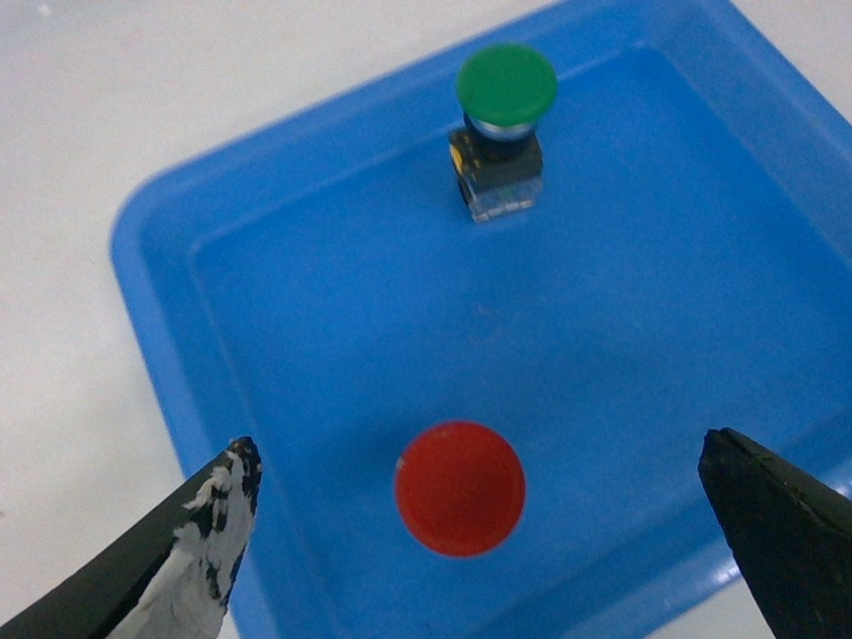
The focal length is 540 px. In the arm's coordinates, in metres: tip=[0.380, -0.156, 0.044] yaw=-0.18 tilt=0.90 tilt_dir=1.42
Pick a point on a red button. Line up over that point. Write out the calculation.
Red button: at (461, 489)
Where the gripper would land: (477, 482)
Error right in the image ~ -0.005 m
Error up in the image ~ -0.002 m
Image right, in the arm's axes = (cos(yaw), sin(yaw)) = (cos(-0.18), sin(-0.18)) = (0.984, -0.179)
Image up, in the arm's axes = (-sin(yaw), cos(yaw)) = (0.179, 0.984)
Move = error right * image right + error up * image up = -0.005 * (0.984, -0.179) + (-0.002) * (0.179, 0.984) = (-0.005, -0.001) m
Target = tip + move = (0.380, -0.156) + (-0.005, -0.001) = (0.375, -0.157) m
Distance to move = sqrt((-0.005)**2 + (-0.001)**2) = 0.005 m
Lined up before the move (within 0.02 m)? 0.005 < 0.02, so yes
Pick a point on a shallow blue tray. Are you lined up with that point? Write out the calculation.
Shallow blue tray: at (333, 306)
Where the gripper would land: (477, 482)
Error right in the image ~ -0.064 m
Error up in the image ~ 0.091 m
Image right, in the arm's axes = (cos(yaw), sin(yaw)) = (cos(-0.18), sin(-0.18)) = (0.984, -0.179)
Image up, in the arm's axes = (-sin(yaw), cos(yaw)) = (0.179, 0.984)
Move = error right * image right + error up * image up = -0.064 * (0.984, -0.179) + 0.091 * (0.179, 0.984) = (-0.047, 0.101) m
Target = tip + move = (0.380, -0.156) + (-0.047, 0.101) = (0.333, -0.055) m
Distance to move = sqrt((-0.047)**2 + 0.101**2) = 0.111 m
Lined up (within 0.02 m)? 0.111 >= 0.02, so no
